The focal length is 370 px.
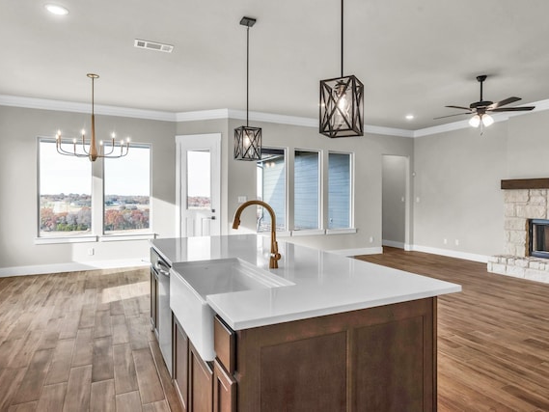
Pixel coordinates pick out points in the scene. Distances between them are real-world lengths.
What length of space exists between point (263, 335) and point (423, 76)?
437 centimetres

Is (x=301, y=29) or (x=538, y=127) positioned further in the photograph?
(x=538, y=127)

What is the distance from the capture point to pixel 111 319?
12.3 ft

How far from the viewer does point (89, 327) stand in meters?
3.54

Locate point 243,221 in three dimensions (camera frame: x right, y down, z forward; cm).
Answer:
(-55, 27, 656)

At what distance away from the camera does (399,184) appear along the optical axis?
349 inches

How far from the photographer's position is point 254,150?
3833 mm

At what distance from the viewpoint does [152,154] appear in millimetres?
6467

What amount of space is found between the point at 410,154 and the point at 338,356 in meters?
7.66

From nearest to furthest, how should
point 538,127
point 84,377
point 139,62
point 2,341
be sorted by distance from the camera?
point 84,377 → point 2,341 → point 139,62 → point 538,127

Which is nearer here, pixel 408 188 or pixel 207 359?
pixel 207 359

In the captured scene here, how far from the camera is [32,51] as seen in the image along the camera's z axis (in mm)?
3863

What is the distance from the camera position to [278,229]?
7.07 meters

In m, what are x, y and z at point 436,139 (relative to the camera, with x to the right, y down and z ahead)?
(3.44, -1.41, 7.80)

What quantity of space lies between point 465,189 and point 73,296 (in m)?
6.92

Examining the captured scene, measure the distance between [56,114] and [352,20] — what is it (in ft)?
16.1

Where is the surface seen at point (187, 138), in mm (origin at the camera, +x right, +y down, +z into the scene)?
(-1523, -1186, 6499)

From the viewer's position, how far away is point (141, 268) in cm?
623

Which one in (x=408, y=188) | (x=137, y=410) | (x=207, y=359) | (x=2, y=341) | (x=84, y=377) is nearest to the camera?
(x=207, y=359)

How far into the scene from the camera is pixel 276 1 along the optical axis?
285cm

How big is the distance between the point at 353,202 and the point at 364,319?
6.32 m

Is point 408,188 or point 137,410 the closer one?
point 137,410

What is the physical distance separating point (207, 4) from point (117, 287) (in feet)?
12.4
